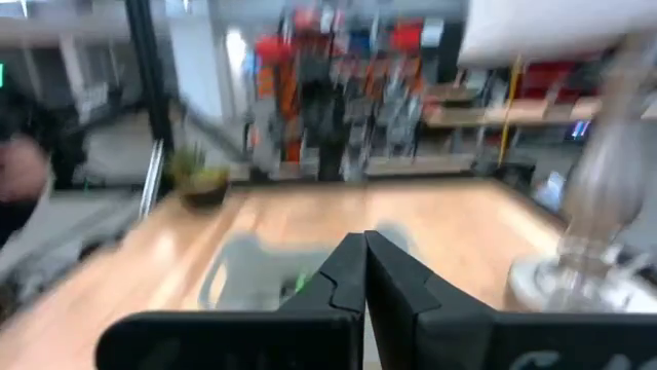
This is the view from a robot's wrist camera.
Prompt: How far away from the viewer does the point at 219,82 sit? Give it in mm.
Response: 4758

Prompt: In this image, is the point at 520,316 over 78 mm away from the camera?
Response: no

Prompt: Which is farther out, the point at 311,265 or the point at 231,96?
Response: point at 231,96

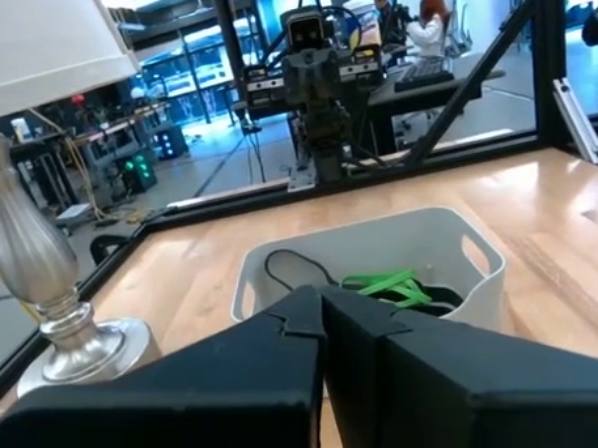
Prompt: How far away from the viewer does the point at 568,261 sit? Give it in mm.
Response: 403

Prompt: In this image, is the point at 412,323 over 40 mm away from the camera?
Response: yes

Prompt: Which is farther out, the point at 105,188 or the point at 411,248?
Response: point at 105,188

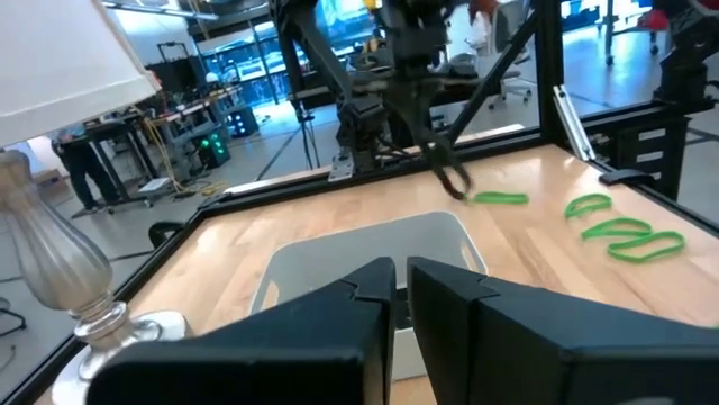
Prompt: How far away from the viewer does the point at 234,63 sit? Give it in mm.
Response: 4197

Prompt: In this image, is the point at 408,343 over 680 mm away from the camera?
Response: no

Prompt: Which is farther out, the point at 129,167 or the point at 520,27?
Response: point at 129,167

